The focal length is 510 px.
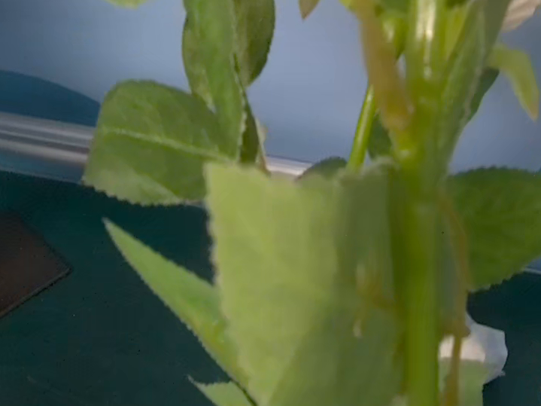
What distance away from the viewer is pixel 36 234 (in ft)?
2.079

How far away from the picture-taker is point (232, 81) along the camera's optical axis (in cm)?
13.3

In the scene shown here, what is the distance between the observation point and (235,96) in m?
0.134

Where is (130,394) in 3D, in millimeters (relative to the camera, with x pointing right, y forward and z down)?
(-108, 461, 147)

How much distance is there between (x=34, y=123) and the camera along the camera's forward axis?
640 mm

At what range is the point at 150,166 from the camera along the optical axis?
0.144 meters

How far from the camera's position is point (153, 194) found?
0.469 feet

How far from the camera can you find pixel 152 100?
148 mm

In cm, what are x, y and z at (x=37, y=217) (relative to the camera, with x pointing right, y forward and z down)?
(-25.0, 66.4, 1.5)

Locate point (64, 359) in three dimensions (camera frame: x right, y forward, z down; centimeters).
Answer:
(-17.0, 50.3, 12.7)

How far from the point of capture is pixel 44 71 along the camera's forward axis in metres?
0.620

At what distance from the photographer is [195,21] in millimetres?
140
